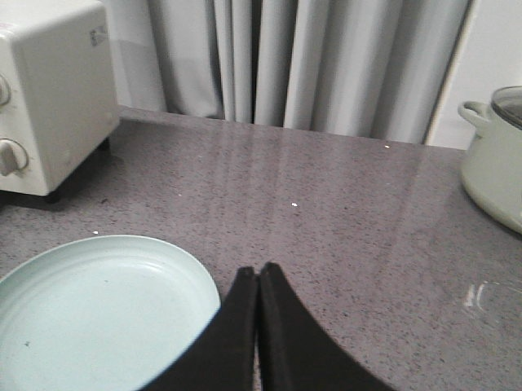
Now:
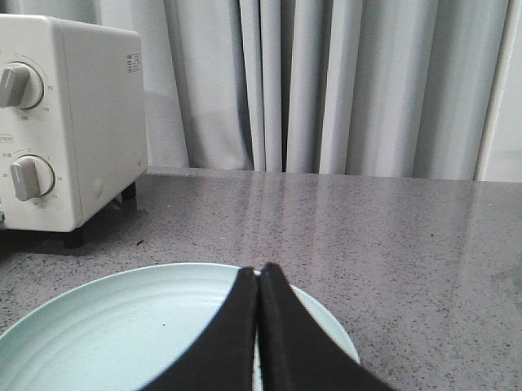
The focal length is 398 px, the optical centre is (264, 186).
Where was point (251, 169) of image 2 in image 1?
[222, 116]
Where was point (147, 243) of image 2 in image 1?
[109, 202]
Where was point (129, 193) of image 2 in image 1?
[103, 147]
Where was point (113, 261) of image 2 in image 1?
[80, 218]
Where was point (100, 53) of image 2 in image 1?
[61, 43]
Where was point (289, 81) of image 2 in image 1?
[260, 35]
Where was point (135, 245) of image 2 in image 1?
[100, 203]
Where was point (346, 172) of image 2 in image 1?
[311, 125]
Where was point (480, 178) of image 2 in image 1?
[428, 141]
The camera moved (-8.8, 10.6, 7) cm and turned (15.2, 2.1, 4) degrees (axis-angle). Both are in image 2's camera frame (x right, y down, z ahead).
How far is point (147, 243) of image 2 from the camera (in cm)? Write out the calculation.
Same point in image 1: (109, 202)
Lens distortion: small
With the camera's turn undone = (109, 202) rotated by (-15.2, -2.1, -4) degrees = (89, 325)
Disparity in y = 325 - 243 = 82 px
Pixels from centre = 325 - 186 = 139 px
Depth = (focal length * move down - pixels from centre * move ahead) / disparity = (398 * 10.6 - 139 * 7) / 82 = (4218.8 - 973) / 82 = 3245.8 / 82 = 39.6 cm
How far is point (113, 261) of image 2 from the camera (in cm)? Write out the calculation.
Same point in image 1: (80, 218)
Lens distortion: small
With the camera's turn undone = (80, 218) rotated by (-15.2, -2.1, -4) degrees = (56, 346)
Disparity in y = 346 - 261 = 85 px
Pixels from centre = 346 - 186 = 160 px
Depth = (focal length * move down - pixels from centre * move ahead) / disparity = (398 * 10.6 - 160 * 7) / 85 = (4218.8 - 1120) / 85 = 3098.8 / 85 = 36.5 cm
